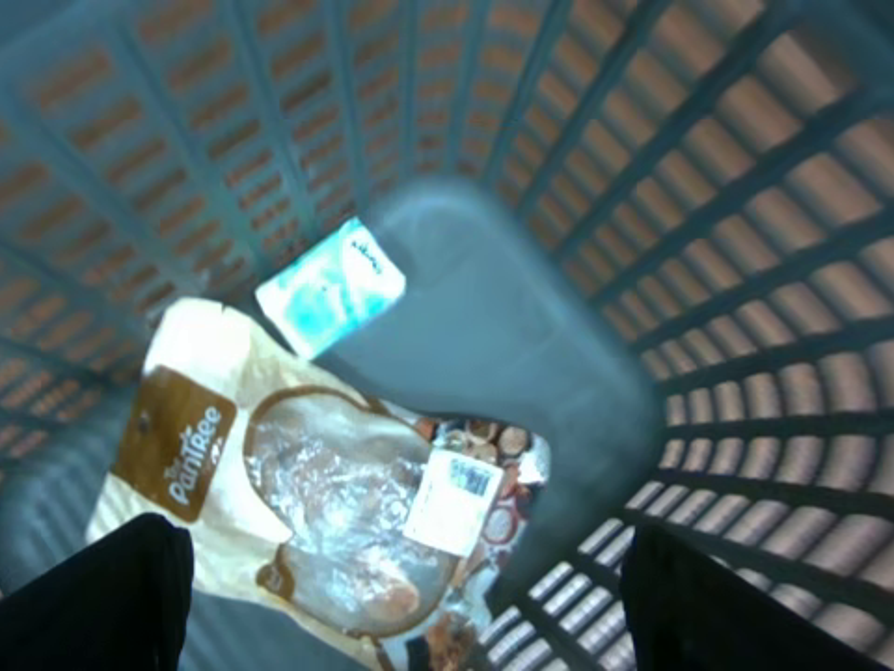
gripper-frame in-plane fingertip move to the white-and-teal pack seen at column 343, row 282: 3.3 cm left / 5.2 cm down.
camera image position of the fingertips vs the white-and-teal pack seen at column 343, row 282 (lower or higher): Lower.
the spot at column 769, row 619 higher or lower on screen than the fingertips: Lower.
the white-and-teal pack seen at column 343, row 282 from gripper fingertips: 26.2 cm.
